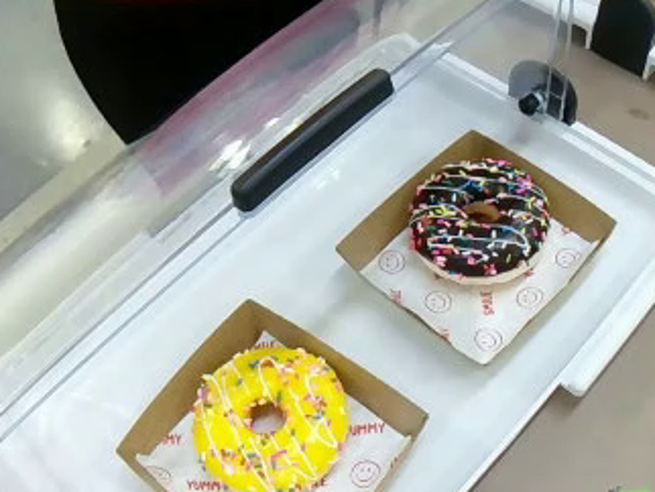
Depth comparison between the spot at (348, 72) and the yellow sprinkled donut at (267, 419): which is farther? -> yellow sprinkled donut at (267, 419)
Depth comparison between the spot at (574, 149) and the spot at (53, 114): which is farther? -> spot at (53, 114)
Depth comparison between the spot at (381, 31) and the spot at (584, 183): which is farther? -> spot at (584, 183)
